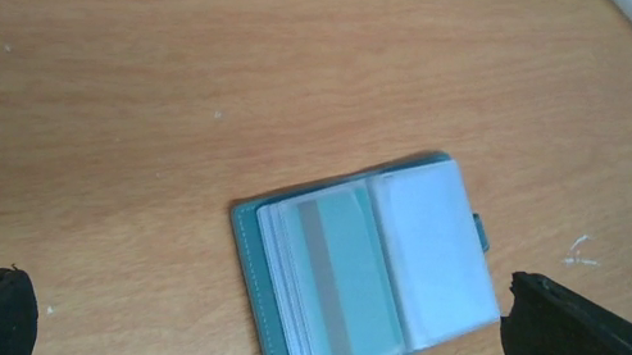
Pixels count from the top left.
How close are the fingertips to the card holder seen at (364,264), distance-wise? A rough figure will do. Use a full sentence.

The straight-line distance between the gripper tips and the card holder seen at (364,264) is 0.18 metres.

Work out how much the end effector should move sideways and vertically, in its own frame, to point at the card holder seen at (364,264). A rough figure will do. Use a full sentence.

The gripper should go 0.05 metres to the right and 0.11 metres down.

